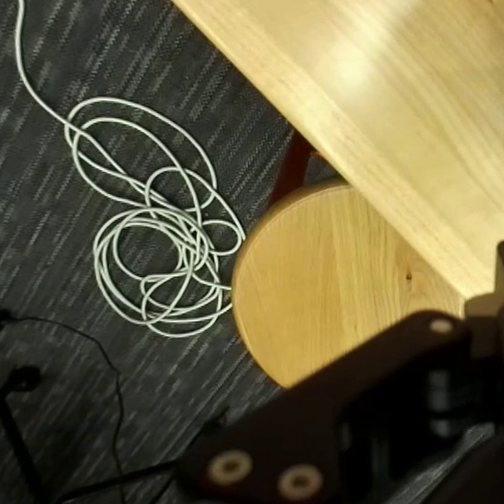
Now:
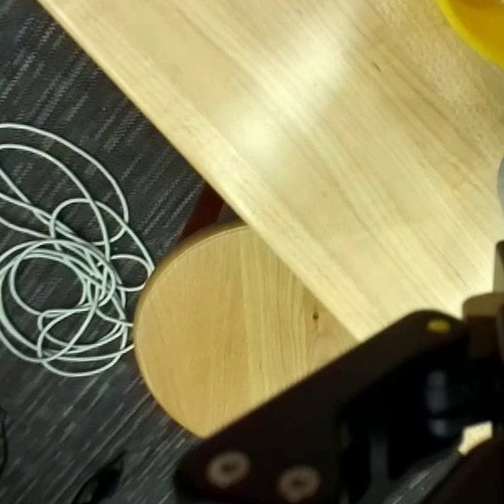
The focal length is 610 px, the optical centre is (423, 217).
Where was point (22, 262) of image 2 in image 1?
[122, 230]
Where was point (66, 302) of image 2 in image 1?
[165, 267]
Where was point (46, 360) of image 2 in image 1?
[151, 322]
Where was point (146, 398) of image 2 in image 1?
[243, 357]
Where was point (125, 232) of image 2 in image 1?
[214, 198]
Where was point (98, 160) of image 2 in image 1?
[185, 129]
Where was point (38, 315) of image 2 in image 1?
[140, 280]
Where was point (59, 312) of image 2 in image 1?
[159, 277]
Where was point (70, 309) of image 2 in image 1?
[168, 274]
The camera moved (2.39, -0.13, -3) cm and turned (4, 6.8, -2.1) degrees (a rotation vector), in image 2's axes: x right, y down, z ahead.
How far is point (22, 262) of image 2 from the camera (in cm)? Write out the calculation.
In image 1: (122, 230)
Lens distortion: small
Corrected for the turn = (122, 230) rotated by (-4, -6.8, 2.1) degrees = (24, 262)
Parallax in x = 24 - 22 = 2 px, too small to triangulate
Depth by eye ≈ 137.2 cm
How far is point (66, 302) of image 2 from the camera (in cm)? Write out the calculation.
In image 1: (165, 267)
Lens distortion: small
Corrected for the turn = (165, 267) rotated by (-4, -6.8, 2.1) degrees = (70, 303)
Parallax in x = 70 - 66 = 4 px, too small to triangulate
Depth by eye ≈ 141.4 cm
